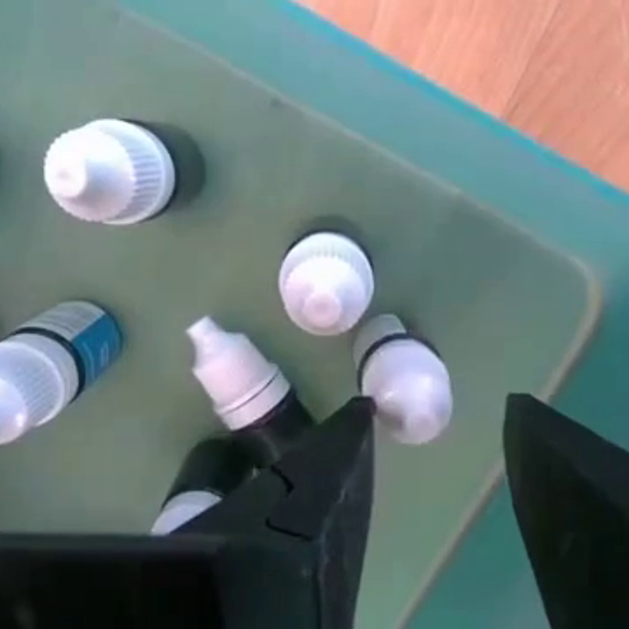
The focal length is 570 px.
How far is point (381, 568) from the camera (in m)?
0.162
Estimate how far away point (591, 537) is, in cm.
6.7
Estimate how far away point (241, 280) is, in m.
0.135
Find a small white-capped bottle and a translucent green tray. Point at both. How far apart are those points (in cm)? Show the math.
Small white-capped bottle: pixel (34, 369), depth: about 10.2 cm
Translucent green tray: pixel (580, 306), depth: about 14.3 cm
Offset in the image plane: about 11.5 cm
Depth offset = 14.3 - 10.2 = 4.1 cm
Straight-line distance = sqrt(offset in the image plane^2 + depth offset^2) = sqrt(11.5^2 + 4.1^2) = 12.2 cm
